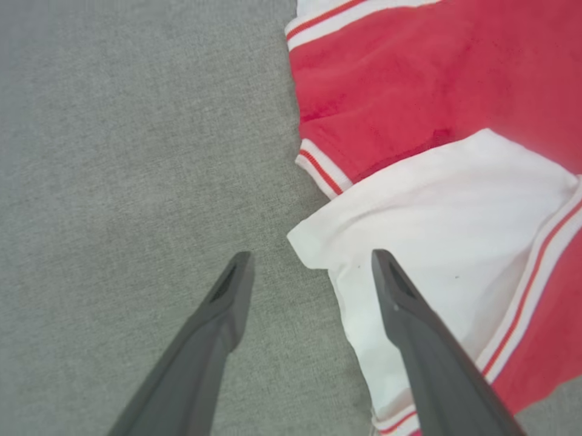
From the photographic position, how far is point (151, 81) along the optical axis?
0.206 meters

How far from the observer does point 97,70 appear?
214 mm

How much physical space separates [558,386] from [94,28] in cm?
39.1

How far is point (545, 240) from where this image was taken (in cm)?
16.0

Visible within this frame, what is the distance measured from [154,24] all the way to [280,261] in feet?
0.625

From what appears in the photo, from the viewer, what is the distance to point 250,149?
0.619 feet

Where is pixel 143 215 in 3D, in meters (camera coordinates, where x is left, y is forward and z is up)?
(0.092, 0.194, 0.001)

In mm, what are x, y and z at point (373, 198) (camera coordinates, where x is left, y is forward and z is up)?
(-46, 164, 11)

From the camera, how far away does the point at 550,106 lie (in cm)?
16.6

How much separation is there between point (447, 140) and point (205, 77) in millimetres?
161

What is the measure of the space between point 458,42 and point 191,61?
6.84 inches

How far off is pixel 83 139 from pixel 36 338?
0.436 ft

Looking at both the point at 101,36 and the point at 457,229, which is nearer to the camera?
the point at 457,229

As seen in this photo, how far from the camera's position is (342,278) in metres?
0.167

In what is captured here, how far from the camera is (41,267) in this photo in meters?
0.203

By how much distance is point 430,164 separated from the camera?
163 mm

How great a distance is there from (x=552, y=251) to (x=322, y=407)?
163 mm

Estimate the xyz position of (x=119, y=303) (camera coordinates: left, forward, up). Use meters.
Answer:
(0.105, 0.192, -0.052)

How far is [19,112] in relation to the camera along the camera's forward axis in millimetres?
221
